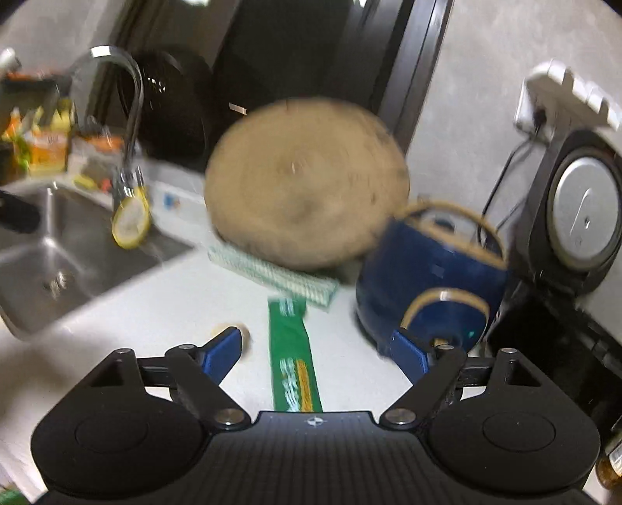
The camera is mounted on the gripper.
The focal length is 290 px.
Give me the depth of the spot at pixel <161, 155>.
Options: 943 millimetres | 626 millimetres
=> 626 millimetres
Depth of the spot at pixel <229, 296> from the viewer?
Options: 801 millimetres | 214 millimetres | 415 millimetres
=> 415 millimetres
The spot at pixel <286, 249> — depth?
Options: 511 millimetres | 974 millimetres | 141 millimetres | 268 millimetres
=> 511 millimetres
